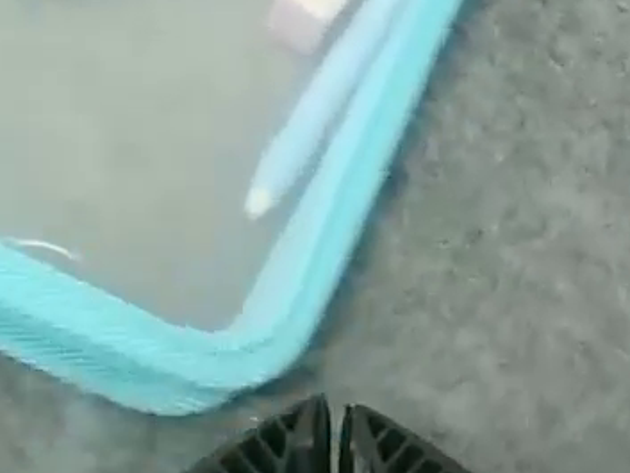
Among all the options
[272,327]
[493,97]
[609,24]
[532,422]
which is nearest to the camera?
[272,327]

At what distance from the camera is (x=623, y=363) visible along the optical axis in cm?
20.0

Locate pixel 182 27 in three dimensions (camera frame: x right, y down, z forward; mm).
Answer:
(-34, -54, 220)

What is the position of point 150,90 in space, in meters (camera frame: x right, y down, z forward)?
(-0.040, -0.036, 0.208)

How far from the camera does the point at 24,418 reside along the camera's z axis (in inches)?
6.53

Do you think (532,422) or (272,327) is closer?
(272,327)

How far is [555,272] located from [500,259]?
0.016 meters

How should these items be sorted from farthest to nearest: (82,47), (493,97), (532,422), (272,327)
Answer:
(493,97) → (82,47) → (532,422) → (272,327)

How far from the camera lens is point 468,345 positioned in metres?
0.193

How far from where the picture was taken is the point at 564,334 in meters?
0.201

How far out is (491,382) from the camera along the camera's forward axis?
190 mm

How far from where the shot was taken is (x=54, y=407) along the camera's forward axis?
0.168 m

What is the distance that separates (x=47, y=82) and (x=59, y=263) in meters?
0.048

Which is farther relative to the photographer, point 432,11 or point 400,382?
point 432,11

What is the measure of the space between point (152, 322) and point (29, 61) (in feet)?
0.278

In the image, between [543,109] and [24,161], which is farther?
[543,109]

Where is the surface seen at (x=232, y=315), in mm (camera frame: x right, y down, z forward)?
(-19, 18, 185)

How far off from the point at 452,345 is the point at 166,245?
71 millimetres

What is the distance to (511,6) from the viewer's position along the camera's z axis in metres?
0.252

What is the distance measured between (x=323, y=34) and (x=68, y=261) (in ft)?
0.313

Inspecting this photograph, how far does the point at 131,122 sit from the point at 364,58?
2.59 inches

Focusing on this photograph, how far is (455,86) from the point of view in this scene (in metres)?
0.231

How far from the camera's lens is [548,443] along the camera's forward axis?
18.5 cm
